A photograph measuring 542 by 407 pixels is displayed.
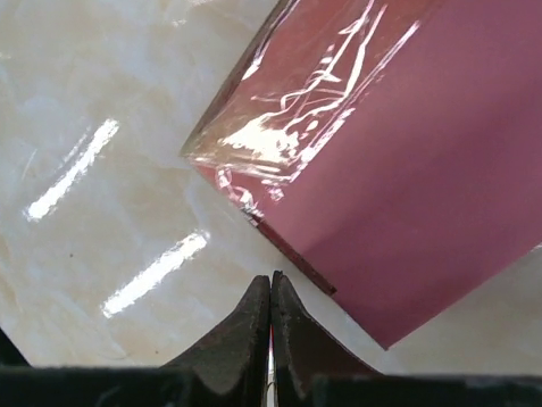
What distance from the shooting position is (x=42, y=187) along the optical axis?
19.3 centimetres

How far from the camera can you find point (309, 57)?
11.3 centimetres

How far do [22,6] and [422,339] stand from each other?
0.607 ft

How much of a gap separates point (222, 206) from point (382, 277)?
66mm

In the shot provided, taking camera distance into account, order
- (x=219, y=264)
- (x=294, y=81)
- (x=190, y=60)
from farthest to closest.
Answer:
(x=219, y=264)
(x=190, y=60)
(x=294, y=81)

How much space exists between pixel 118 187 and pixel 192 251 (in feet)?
0.13

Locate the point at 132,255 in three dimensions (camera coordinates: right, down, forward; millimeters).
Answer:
(-57, 21, 184)

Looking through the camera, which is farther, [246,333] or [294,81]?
[294,81]

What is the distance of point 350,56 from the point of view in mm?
108

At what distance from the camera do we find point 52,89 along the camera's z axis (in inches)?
6.85

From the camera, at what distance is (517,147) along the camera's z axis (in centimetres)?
9.7

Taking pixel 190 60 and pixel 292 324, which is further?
pixel 190 60

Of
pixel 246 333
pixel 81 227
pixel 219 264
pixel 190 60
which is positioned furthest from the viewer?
pixel 81 227

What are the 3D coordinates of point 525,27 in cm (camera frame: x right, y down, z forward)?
(5.3, -3.6, 9.2)

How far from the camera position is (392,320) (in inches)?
4.68

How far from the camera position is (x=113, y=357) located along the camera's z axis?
0.21 meters

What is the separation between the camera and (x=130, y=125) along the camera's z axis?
0.16 m

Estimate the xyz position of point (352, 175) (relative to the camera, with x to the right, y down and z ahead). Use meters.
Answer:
(0.020, -0.007, 0.111)

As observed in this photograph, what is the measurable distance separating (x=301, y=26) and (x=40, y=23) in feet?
0.35

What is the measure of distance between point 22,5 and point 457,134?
16.0 cm

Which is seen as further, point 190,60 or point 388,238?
point 190,60

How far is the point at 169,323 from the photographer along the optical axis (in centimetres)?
18.8
